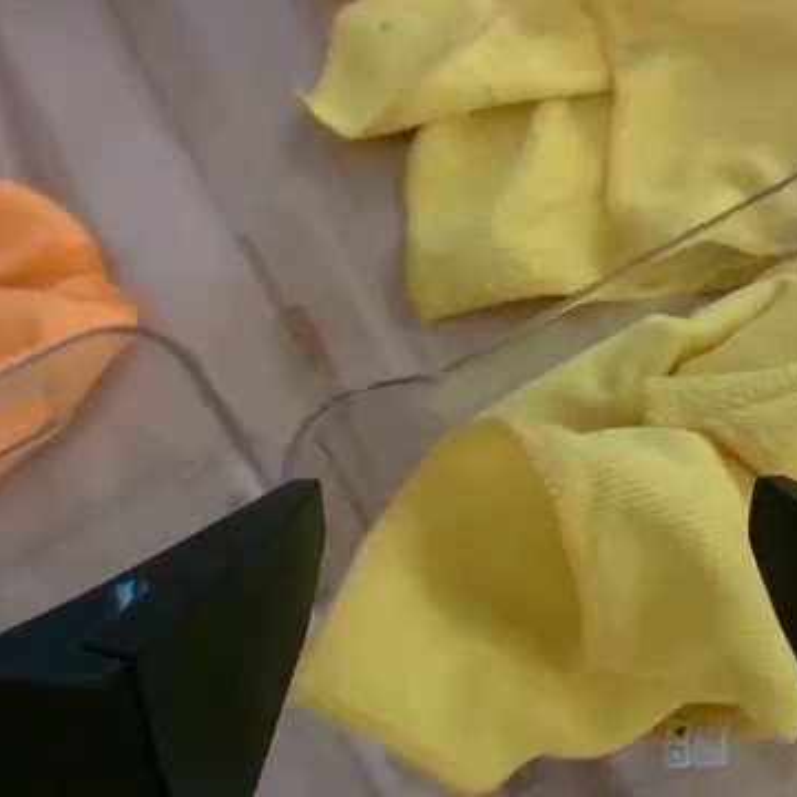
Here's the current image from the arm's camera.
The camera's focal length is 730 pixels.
Are the gripper fingertips closer than 7 cm to the yellow towel located at (552, 612)? no
